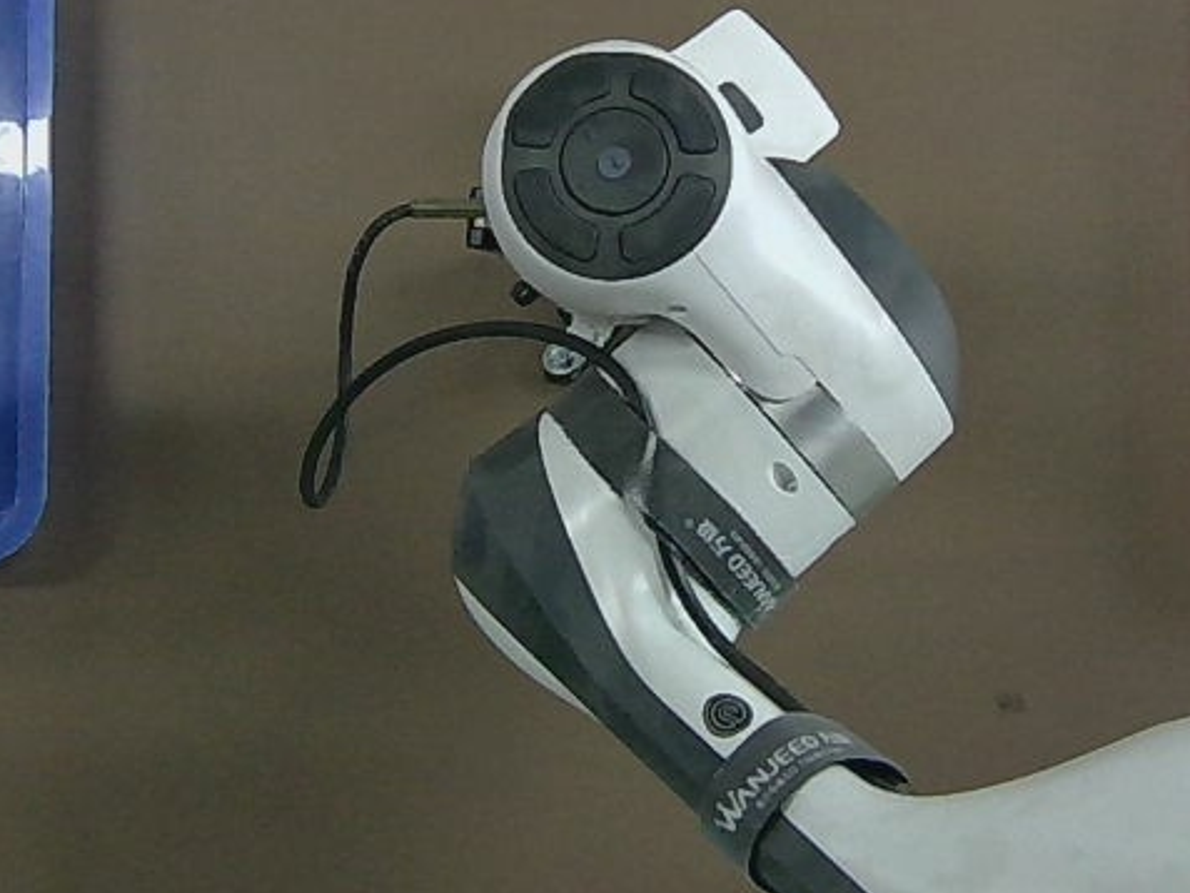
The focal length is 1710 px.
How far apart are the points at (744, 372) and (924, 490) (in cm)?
35.1
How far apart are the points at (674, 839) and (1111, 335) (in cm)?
32.7
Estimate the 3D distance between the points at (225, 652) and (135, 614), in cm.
4.8
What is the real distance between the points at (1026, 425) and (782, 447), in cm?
35.2
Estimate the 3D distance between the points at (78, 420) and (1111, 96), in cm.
54.4
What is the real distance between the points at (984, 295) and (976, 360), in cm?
3.3
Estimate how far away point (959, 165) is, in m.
0.868
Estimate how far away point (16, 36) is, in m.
0.863
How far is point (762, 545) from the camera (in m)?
0.529
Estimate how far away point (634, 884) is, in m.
0.821
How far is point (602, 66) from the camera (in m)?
0.504
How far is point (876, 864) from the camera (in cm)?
44.3
